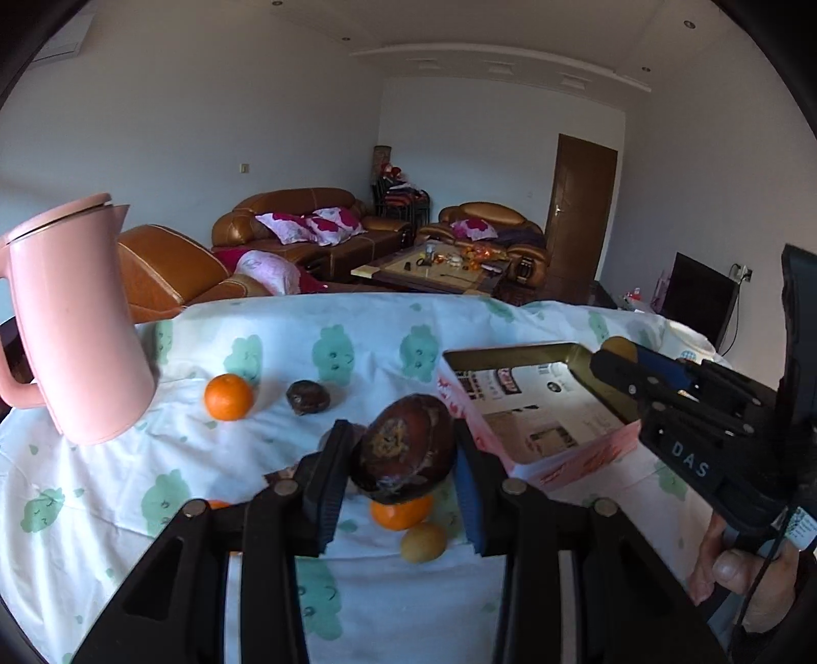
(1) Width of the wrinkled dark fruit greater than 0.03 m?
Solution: yes
